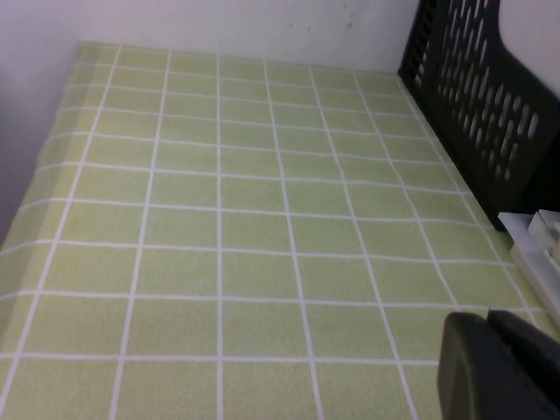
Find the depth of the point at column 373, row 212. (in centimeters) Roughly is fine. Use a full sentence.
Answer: From where the picture was taken, the point at column 373, row 212 is about 40 cm away.
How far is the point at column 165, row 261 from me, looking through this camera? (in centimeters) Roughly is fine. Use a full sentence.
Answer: The image puts the point at column 165, row 261 at a depth of 33 cm.
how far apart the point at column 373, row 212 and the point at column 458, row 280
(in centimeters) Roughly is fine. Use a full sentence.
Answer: The estimated distance from the point at column 458, row 280 to the point at column 373, row 212 is 8 cm.
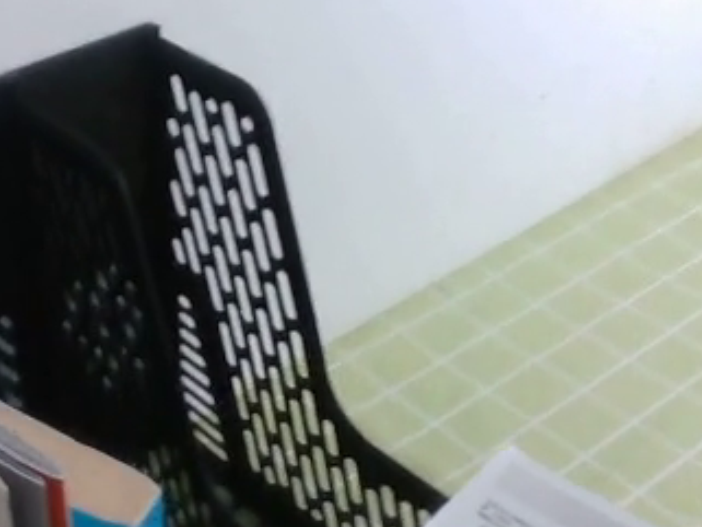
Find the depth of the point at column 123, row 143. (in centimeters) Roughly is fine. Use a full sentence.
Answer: From where the picture was taken, the point at column 123, row 143 is about 64 cm away.
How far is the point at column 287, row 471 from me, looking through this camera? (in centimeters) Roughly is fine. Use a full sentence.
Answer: The image puts the point at column 287, row 471 at a depth of 70 cm.
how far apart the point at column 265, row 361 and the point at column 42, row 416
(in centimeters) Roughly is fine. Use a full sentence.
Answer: The estimated distance from the point at column 42, row 416 to the point at column 265, row 361 is 12 cm.
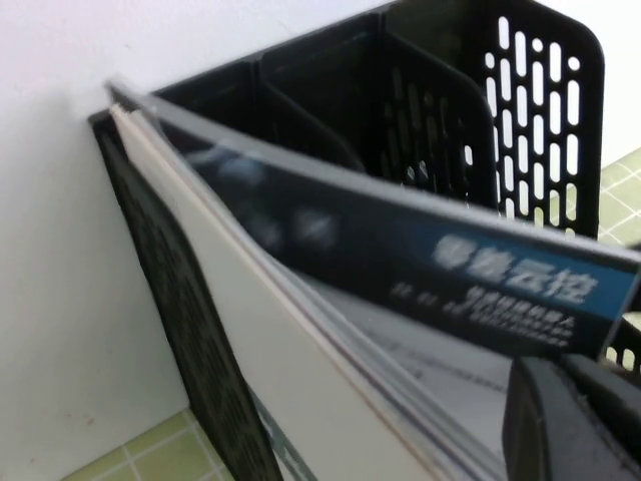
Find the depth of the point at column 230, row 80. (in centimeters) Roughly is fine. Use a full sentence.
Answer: From where the picture was taken, the point at column 230, row 80 is about 30 cm away.
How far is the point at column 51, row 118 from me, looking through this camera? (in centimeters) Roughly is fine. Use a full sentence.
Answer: The image puts the point at column 51, row 118 at a depth of 28 cm.
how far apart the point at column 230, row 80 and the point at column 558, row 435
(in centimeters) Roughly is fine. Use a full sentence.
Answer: The estimated distance from the point at column 558, row 435 to the point at column 230, row 80 is 25 cm.
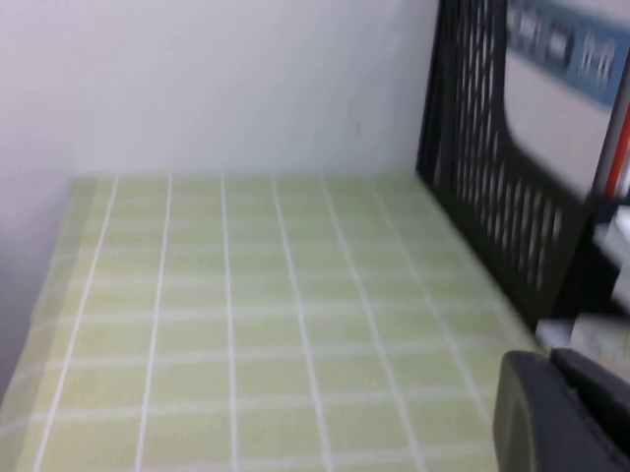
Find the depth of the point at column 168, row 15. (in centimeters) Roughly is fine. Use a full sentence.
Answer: From where the picture was taken, the point at column 168, row 15 is about 52 cm away.
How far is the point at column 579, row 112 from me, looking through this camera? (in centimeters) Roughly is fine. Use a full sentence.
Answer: The image puts the point at column 579, row 112 at a depth of 36 cm.
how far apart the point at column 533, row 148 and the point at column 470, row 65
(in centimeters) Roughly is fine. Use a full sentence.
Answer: The estimated distance from the point at column 470, row 65 to the point at column 533, row 148 is 11 cm.
